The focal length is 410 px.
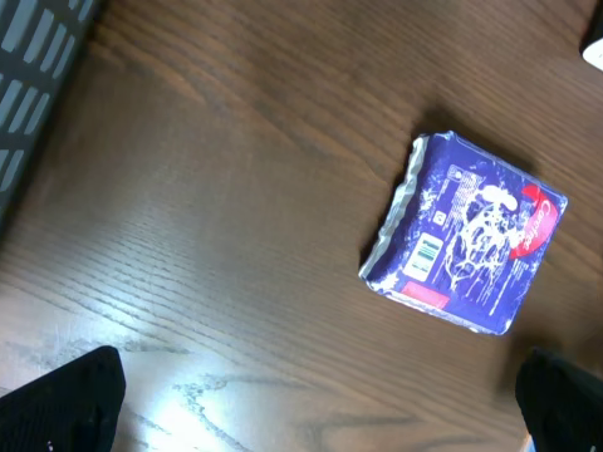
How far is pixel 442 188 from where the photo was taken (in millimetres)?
289

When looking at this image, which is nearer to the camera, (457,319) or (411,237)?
(411,237)

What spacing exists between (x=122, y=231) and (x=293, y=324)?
0.151 meters

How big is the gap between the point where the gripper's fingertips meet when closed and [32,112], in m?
0.224

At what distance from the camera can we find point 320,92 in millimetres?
318

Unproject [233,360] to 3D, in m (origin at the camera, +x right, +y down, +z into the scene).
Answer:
(-0.055, 0.110, 0.333)

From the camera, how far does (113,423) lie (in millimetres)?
95

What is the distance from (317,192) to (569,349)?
0.310 metres

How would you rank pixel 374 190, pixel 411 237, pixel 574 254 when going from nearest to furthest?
pixel 411 237, pixel 374 190, pixel 574 254

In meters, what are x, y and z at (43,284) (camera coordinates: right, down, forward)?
(-0.185, 0.042, 0.298)

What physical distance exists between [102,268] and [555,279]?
0.403m

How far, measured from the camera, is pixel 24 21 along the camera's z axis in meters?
0.176

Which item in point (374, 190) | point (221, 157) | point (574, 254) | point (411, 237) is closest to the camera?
point (411, 237)

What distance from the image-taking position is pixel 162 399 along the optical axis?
12.84 inches

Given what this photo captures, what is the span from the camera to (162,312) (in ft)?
1.041

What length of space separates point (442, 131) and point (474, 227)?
0.310ft

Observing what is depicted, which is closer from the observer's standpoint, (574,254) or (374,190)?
(374,190)

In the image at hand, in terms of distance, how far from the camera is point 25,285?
0.296 meters

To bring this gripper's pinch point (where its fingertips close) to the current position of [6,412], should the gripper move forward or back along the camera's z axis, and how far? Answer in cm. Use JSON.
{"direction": "back", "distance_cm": 3.0}

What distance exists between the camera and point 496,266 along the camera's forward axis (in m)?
0.305

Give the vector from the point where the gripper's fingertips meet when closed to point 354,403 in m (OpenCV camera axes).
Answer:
(0.045, 0.124, 0.265)

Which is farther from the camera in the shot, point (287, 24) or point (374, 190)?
point (374, 190)

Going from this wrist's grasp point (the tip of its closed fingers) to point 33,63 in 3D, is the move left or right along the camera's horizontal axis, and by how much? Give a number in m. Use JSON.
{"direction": "left", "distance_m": 0.133}

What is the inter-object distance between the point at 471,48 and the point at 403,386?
302mm

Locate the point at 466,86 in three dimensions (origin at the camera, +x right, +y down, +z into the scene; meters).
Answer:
(0.141, -0.119, 0.341)

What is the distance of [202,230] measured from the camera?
315 mm

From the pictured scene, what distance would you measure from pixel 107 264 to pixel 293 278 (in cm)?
14.0
